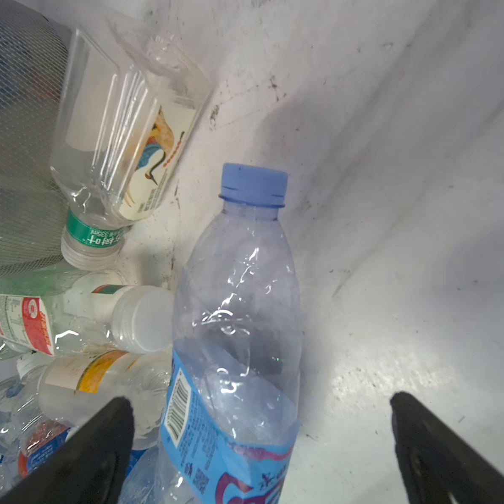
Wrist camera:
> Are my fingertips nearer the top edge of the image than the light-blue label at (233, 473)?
Yes.
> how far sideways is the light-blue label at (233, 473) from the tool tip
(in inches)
Left 0.4 in.
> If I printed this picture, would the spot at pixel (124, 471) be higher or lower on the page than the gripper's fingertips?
Lower.
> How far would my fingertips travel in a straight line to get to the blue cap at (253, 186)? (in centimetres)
7.9 cm.
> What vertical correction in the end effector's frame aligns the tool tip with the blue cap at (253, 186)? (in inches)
Up 2.1 in.
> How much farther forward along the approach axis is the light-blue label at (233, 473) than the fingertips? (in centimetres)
1.3 cm.
